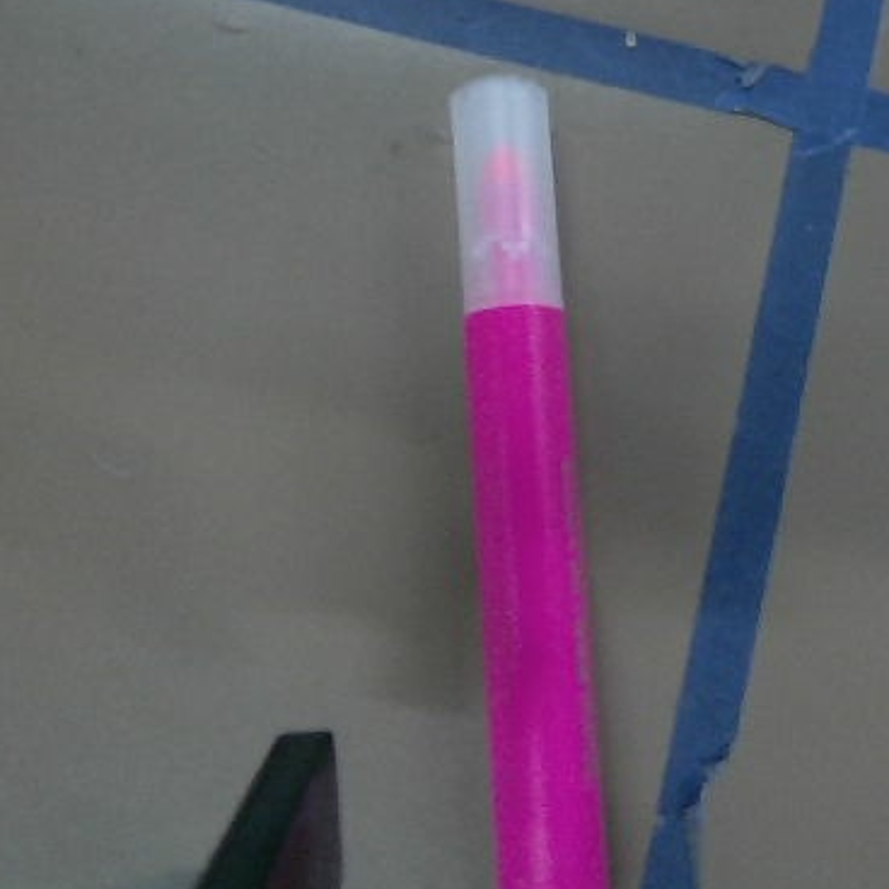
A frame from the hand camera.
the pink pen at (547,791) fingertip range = 0.015 m.
